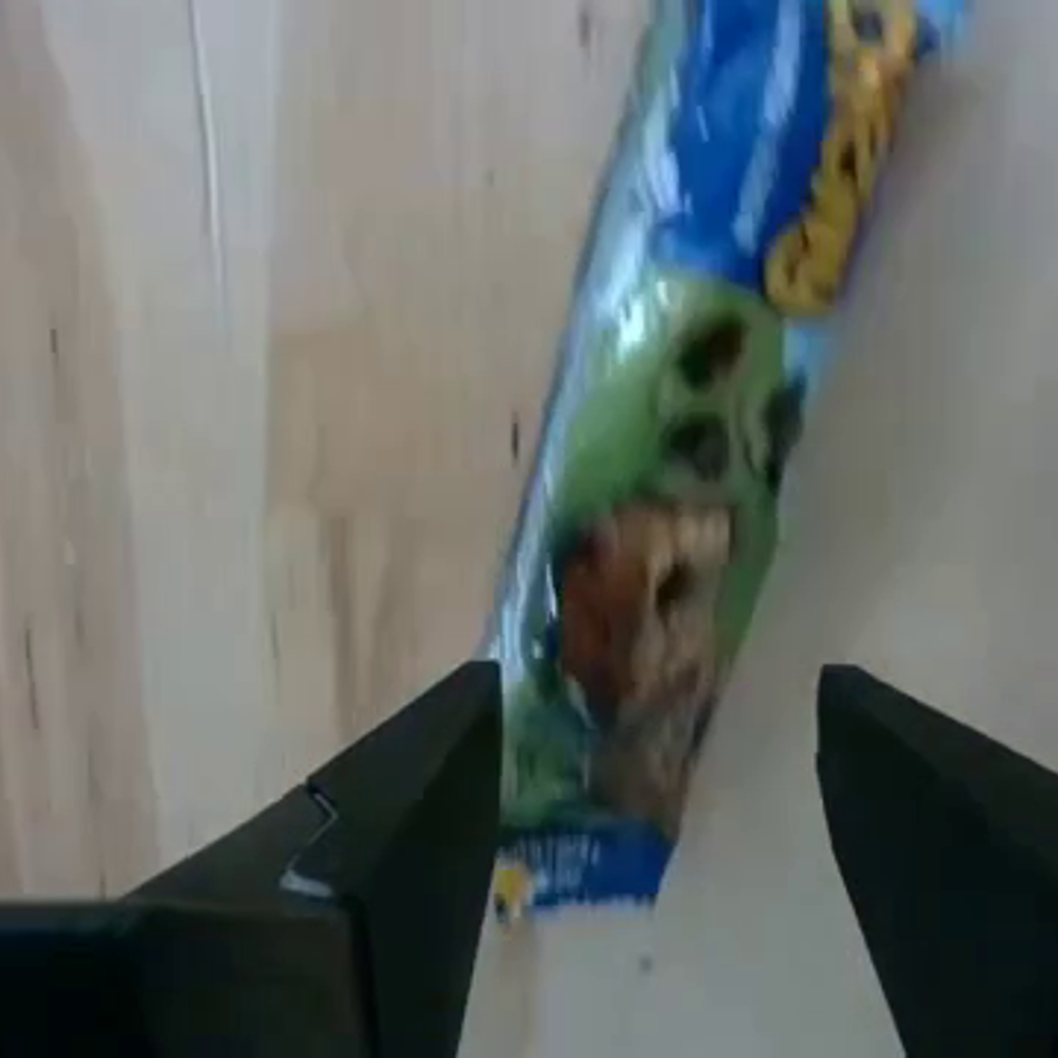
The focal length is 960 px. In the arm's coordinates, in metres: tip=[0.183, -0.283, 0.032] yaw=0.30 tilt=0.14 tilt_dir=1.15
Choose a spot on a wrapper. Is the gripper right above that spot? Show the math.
Wrapper: pixel (771, 74)
Going straight down, the gripper lands at: (619, 612)
Gap right in the picture: about 0.012 m
Gap up in the picture: about 0.069 m
Picture right, in the arm's axes = (cos(yaw), sin(yaw)) = (cos(0.30), sin(0.30)) = (0.955, 0.296)
Picture up, in the arm's axes = (-sin(yaw), cos(yaw)) = (-0.296, 0.955)
Move = gap right * picture right + gap up * picture up = 0.012 * (0.955, 0.296) + 0.069 * (-0.296, 0.955) = (-0.009, 0.069) m
New position = tip + move = (0.183, -0.283) + (-0.009, 0.069) = (0.174, -0.214) m
Distance to move = sqrt((-0.009)^2 + 0.069^2) = 0.070 m
Lined up (within 0.02 m)? 0.070 >= 0.02, so no
